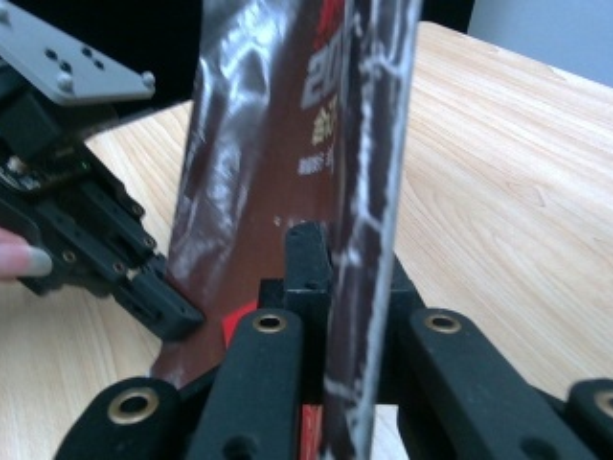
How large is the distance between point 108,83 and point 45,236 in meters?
0.071

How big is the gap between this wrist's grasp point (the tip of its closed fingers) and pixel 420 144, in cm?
27.4

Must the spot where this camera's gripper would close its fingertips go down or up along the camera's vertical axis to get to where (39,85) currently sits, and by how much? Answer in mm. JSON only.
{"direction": "up", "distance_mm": 58}

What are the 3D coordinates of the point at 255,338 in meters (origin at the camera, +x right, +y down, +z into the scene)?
(-0.008, 0.017, 0.067)

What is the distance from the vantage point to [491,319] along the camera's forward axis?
0.781 feet

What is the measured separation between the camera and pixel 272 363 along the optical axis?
6.1 centimetres

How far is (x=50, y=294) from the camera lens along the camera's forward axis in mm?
274

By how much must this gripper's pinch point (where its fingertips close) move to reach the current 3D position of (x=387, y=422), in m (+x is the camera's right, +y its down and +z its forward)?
(0.034, 0.086, 0.089)

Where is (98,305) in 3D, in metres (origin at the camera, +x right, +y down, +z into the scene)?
(-0.135, 0.049, 0.264)

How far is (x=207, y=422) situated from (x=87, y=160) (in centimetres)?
20.1

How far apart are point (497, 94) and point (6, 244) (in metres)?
0.411

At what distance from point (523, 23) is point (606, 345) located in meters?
1.561

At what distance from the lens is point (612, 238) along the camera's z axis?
0.272 m

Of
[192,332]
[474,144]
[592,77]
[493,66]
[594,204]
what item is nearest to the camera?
[192,332]

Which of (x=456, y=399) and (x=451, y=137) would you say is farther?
(x=451, y=137)

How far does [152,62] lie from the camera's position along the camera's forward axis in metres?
1.356

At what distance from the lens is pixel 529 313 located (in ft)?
0.785

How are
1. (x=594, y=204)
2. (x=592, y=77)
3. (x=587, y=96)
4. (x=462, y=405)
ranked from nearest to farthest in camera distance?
1. (x=462, y=405)
2. (x=594, y=204)
3. (x=587, y=96)
4. (x=592, y=77)

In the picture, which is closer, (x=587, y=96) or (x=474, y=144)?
(x=474, y=144)

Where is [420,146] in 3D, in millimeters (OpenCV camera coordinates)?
(96, -71, 357)

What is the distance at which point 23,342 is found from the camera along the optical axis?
0.818ft

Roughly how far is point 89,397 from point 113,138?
0.268m

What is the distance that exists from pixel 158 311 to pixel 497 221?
0.744ft

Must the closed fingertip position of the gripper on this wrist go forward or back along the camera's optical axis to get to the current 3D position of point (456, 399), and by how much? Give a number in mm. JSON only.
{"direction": "back", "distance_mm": 58}

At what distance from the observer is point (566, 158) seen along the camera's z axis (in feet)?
1.089

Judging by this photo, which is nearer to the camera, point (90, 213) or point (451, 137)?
point (90, 213)

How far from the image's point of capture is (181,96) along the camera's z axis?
151.8 centimetres
